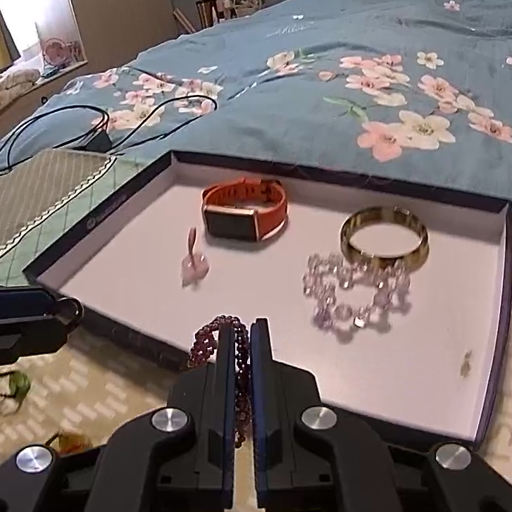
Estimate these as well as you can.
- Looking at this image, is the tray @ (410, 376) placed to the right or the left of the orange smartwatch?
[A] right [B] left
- A
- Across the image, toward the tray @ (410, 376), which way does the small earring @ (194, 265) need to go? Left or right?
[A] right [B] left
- A
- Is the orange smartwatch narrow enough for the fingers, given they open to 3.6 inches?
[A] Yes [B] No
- A
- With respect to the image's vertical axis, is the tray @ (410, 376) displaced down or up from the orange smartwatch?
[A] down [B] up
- A
